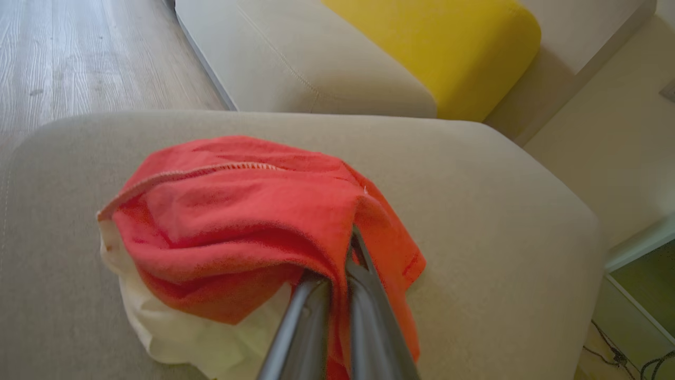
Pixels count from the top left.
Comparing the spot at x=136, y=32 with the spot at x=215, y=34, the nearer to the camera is the spot at x=215, y=34.
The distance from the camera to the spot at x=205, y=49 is 992mm.
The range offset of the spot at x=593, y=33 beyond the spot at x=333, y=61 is 112mm.
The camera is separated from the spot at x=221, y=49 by 879mm.
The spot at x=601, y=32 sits 769mm from the camera.
